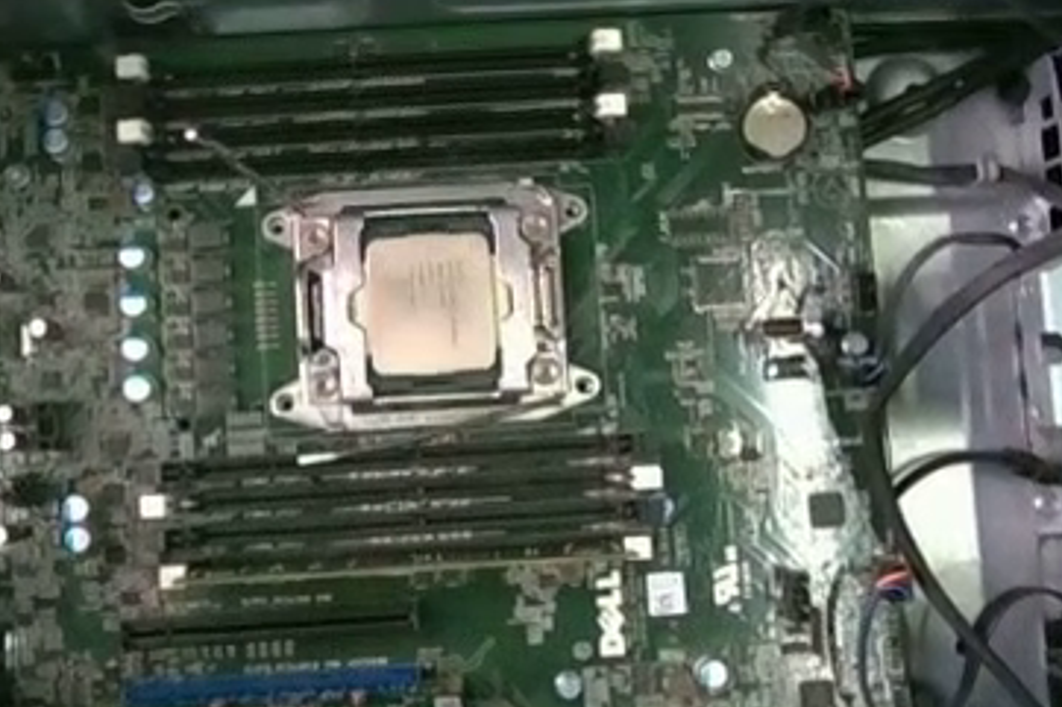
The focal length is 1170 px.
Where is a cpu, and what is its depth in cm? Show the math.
Pixel: (415, 309)
Edge pixels: (428, 218), (428, 376)
Apparent size = 376 − 218 = 158 px
Real size ≈ 5.0 cm
Distance = focal length × real size / apparent size = 1170 × 5.0 / 158 = 37.0 cm
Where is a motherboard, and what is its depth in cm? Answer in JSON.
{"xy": [673, 596], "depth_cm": 36.3}
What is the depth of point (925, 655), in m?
0.374
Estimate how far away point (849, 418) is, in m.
0.370
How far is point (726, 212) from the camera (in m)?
0.373
